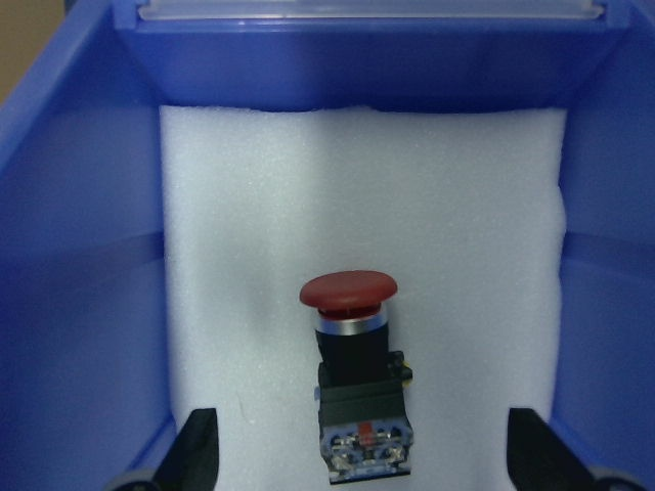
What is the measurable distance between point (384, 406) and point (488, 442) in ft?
0.222

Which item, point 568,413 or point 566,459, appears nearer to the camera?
point 566,459

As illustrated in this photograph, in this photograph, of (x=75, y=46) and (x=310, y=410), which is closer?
(x=75, y=46)

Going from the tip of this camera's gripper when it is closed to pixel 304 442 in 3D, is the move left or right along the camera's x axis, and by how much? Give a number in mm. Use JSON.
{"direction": "left", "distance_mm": 24}

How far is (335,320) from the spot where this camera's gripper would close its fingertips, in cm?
3.6

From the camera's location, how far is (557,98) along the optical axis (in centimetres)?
19.2

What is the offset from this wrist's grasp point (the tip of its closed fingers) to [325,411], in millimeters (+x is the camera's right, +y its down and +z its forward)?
(-14, 6, 22)

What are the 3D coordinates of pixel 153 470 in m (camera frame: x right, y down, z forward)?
(-0.070, 0.088, 0.187)

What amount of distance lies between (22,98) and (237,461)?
0.170 metres

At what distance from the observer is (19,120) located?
0.121 meters

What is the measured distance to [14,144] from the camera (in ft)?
0.379

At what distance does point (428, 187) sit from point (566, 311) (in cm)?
7.9

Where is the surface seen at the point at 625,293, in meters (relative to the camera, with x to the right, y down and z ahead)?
(0.101, 0.016, 0.163)

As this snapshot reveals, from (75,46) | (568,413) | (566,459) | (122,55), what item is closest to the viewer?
(566,459)

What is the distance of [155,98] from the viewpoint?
19.3 cm

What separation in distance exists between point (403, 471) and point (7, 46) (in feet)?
0.864

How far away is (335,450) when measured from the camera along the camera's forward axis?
185mm

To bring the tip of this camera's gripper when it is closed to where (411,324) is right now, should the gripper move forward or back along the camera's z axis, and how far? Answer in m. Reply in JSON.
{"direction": "forward", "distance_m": 0.050}

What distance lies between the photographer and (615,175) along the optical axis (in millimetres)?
166

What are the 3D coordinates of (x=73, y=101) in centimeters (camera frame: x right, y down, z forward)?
(-7.5, -4.3, 13.9)

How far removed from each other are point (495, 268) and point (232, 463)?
148 mm

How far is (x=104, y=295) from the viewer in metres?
0.158

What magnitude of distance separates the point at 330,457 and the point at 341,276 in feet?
0.233

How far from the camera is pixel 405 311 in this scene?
21.0cm

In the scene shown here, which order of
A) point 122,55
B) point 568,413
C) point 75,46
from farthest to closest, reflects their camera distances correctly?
point 568,413 → point 122,55 → point 75,46

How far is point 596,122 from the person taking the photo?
0.177 m

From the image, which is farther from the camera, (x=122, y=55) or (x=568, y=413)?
(x=568, y=413)
